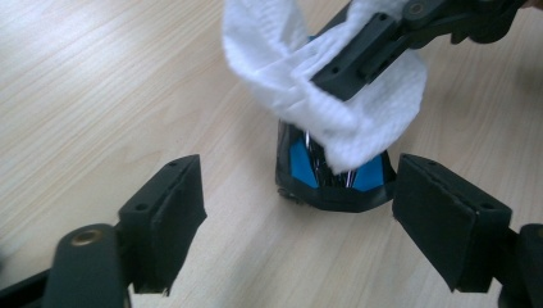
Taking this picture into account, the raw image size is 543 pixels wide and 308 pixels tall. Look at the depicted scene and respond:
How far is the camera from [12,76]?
211 millimetres

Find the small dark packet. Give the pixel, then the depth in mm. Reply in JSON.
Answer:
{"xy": [333, 184], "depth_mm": 152}

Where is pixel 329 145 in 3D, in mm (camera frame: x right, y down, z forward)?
(24, -3, 114)

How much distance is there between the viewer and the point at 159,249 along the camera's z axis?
62 mm

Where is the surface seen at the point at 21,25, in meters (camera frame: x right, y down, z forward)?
(-0.215, -0.111, 0.237)

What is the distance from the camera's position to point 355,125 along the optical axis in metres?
0.111

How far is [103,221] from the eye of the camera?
16.4cm

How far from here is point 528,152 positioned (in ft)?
0.661

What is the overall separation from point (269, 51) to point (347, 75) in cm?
4.0

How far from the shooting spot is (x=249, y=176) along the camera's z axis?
7.17 inches

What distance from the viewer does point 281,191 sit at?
17.4cm

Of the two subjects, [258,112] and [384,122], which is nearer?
[384,122]

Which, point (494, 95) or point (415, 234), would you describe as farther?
point (494, 95)

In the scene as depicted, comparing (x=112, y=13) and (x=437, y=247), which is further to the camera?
(x=112, y=13)

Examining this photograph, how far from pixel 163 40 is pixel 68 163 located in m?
0.125

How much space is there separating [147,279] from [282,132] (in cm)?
12.3

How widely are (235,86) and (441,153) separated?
160 millimetres

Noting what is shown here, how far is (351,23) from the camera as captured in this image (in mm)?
111
